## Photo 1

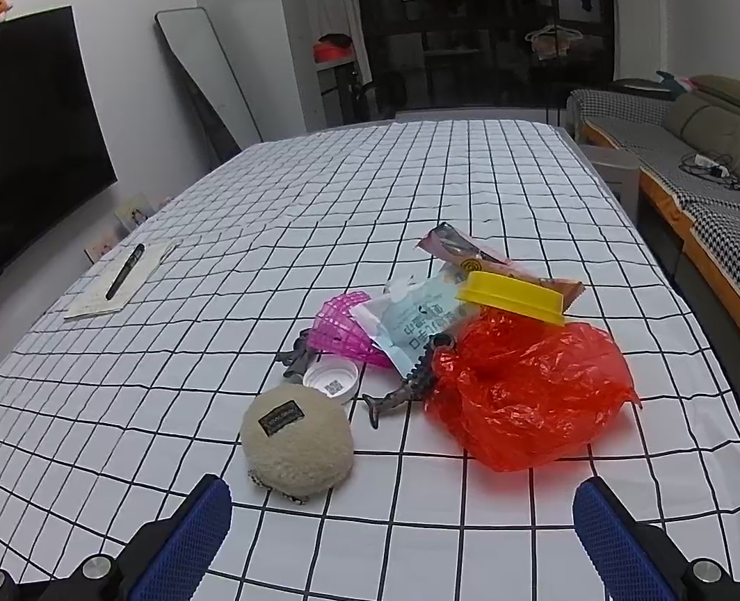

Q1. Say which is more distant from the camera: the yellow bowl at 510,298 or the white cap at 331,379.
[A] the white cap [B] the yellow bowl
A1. [A] the white cap

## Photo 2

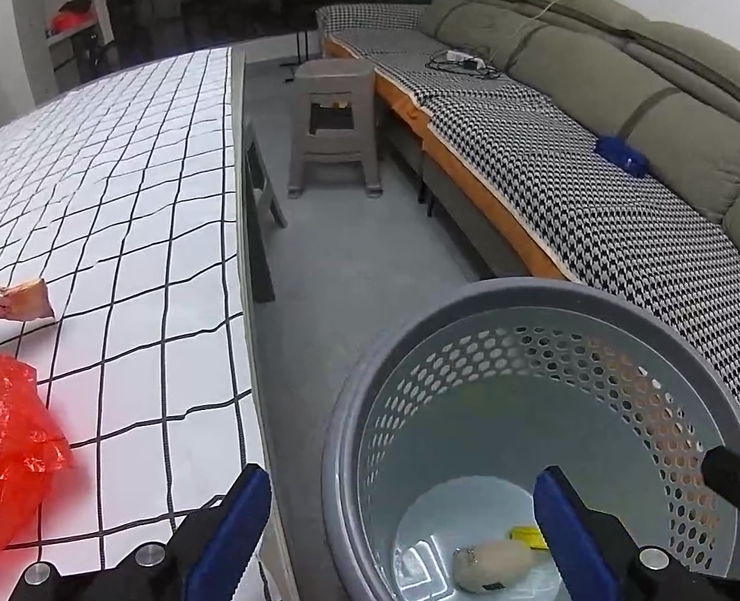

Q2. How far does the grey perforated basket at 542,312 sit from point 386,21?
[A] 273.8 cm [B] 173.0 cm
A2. [A] 273.8 cm

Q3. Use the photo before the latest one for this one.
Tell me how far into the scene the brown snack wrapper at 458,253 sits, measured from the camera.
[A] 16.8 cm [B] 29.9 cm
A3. [B] 29.9 cm

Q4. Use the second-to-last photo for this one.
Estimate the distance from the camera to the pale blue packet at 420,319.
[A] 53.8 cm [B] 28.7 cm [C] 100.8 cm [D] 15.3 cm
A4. [B] 28.7 cm

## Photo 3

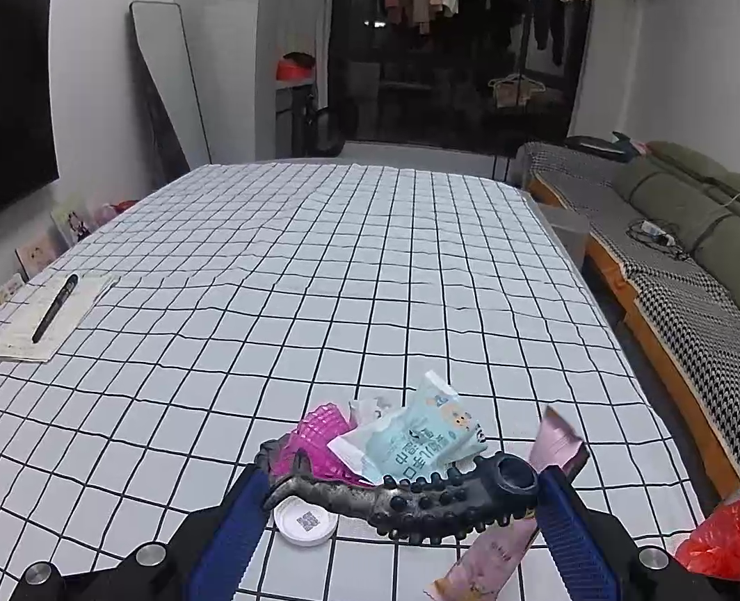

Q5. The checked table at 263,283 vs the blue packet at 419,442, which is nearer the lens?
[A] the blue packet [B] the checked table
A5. [A] the blue packet

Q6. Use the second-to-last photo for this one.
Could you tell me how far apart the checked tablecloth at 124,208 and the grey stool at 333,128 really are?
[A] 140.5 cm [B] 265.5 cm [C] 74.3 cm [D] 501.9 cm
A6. [A] 140.5 cm

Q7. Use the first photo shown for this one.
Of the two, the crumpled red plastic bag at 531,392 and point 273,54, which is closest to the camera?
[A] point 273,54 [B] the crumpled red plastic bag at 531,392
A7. [B] the crumpled red plastic bag at 531,392

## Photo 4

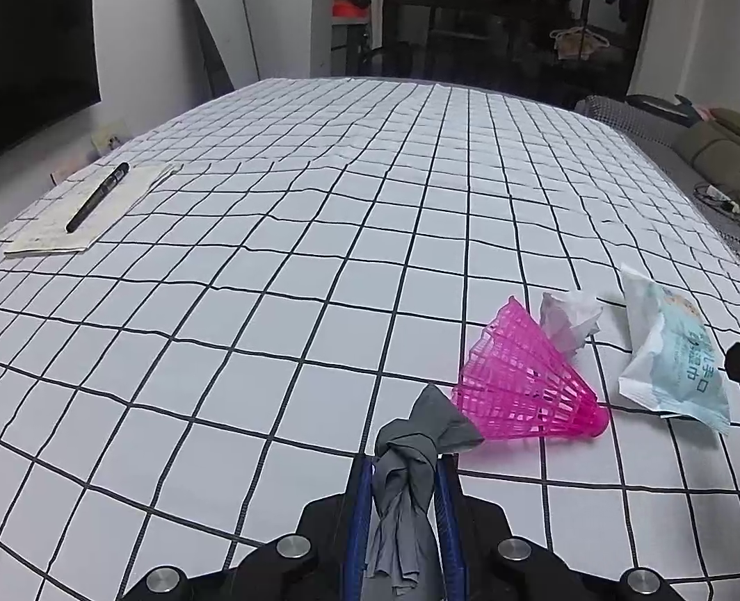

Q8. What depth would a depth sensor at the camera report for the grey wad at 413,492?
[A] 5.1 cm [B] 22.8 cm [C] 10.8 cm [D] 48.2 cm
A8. [C] 10.8 cm

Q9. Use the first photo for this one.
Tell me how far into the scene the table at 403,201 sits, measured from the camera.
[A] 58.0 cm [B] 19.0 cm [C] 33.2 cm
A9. [A] 58.0 cm

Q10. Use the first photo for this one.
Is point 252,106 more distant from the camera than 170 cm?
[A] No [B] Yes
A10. [B] Yes

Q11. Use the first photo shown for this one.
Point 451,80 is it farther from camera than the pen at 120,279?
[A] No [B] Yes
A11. [B] Yes

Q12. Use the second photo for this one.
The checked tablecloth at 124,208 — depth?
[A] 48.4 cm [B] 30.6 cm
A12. [B] 30.6 cm

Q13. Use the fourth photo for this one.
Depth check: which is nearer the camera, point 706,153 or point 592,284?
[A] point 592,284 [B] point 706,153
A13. [A] point 592,284

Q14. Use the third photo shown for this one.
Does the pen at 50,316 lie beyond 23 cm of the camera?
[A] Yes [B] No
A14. [A] Yes

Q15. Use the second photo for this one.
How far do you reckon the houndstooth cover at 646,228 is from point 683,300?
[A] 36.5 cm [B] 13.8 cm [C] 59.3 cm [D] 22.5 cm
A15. [D] 22.5 cm

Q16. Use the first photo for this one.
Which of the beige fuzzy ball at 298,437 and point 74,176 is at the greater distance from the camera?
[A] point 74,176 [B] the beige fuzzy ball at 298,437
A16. [A] point 74,176

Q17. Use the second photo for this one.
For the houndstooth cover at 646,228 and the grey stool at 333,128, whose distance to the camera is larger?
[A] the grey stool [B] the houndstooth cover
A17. [A] the grey stool

